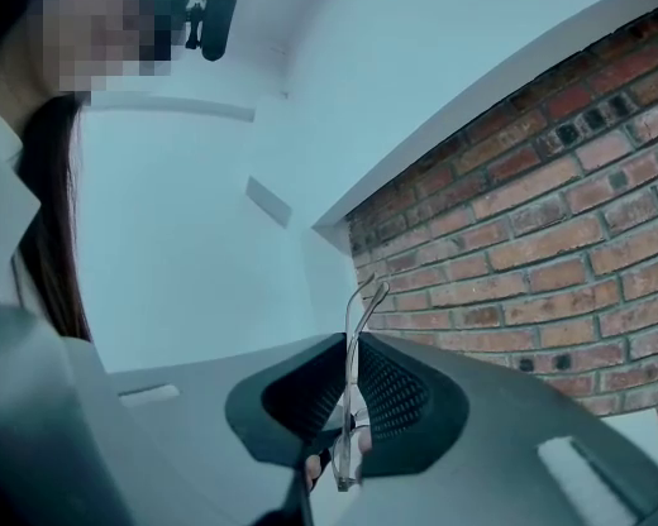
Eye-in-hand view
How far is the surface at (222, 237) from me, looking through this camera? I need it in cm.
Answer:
The depth is 67.8 cm.
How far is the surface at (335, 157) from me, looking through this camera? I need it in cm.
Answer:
The depth is 51.3 cm.
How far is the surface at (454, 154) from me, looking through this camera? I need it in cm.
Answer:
The depth is 35.1 cm.
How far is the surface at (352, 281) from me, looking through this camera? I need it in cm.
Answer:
The depth is 73.8 cm.
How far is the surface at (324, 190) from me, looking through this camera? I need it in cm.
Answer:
The depth is 58.5 cm.
